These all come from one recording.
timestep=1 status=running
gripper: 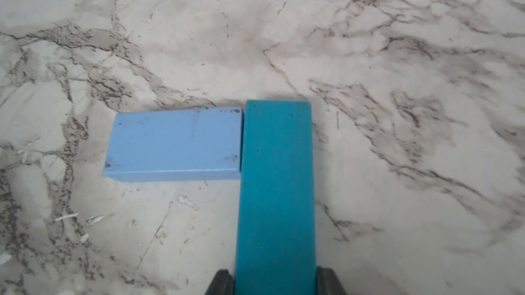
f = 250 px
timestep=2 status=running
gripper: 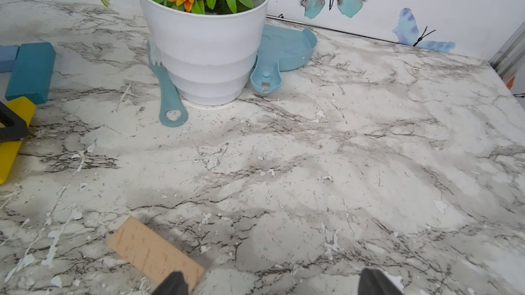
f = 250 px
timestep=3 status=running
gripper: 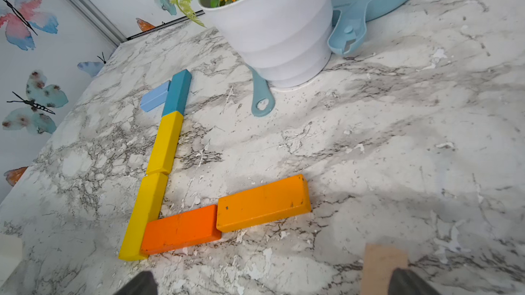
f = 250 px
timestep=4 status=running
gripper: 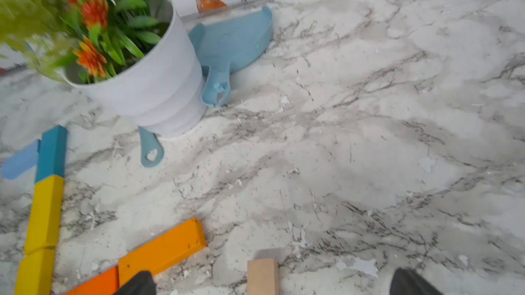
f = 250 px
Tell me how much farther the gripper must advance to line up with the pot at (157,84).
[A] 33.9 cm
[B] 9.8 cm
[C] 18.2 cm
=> [C]
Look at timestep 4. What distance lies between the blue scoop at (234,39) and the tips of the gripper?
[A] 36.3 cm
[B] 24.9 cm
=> [A]
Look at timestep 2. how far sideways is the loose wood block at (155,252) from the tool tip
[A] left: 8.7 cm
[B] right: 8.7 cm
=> [A]
